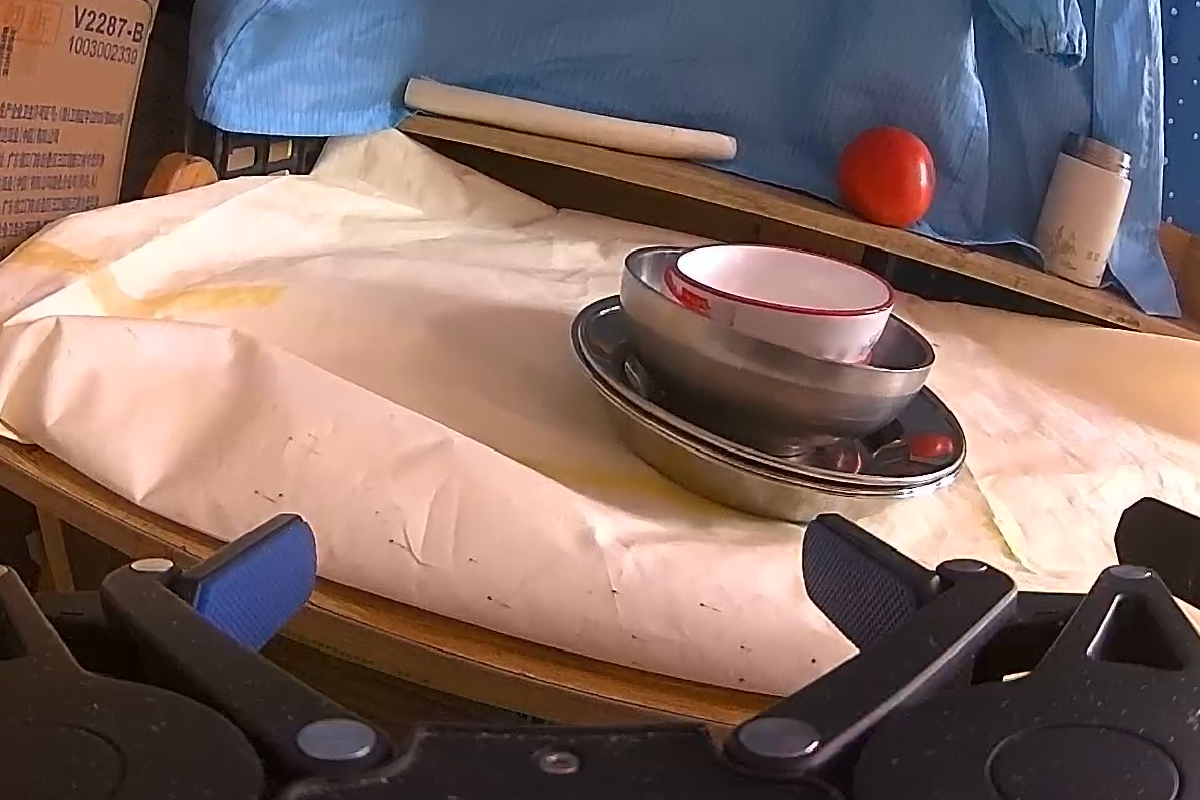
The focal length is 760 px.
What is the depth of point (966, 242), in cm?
48.9
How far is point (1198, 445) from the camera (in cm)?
40.8
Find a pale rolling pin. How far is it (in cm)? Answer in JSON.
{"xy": [429, 97], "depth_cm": 50.1}
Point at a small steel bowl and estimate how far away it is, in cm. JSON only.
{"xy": [772, 398], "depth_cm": 24.6}
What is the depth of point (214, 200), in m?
0.342
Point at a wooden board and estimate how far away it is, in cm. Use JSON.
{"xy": [665, 192], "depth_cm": 52.1}
